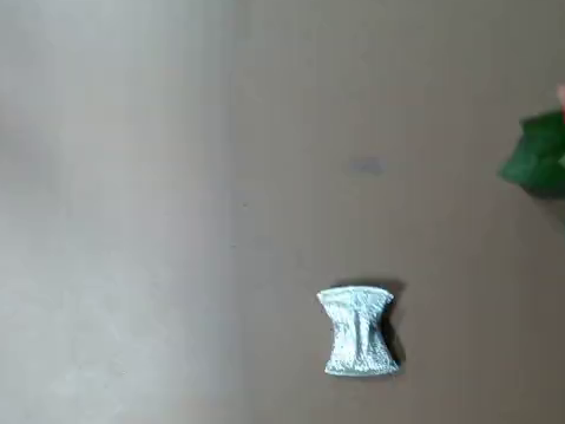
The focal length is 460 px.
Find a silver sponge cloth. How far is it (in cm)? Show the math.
Position in the image: (357, 330)
Edge pixels: (354, 286), (361, 376)
Apparent size = sqrt((361 - 354)**2 + (376 - 286)**2) = 90 px
Physical size ~ 12.0 cm
Depth = focal length * physical size / apparent size = 460 * 12.0 / 90 = 61.3 cm
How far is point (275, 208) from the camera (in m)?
0.577
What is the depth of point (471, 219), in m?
0.569
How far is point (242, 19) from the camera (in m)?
0.547
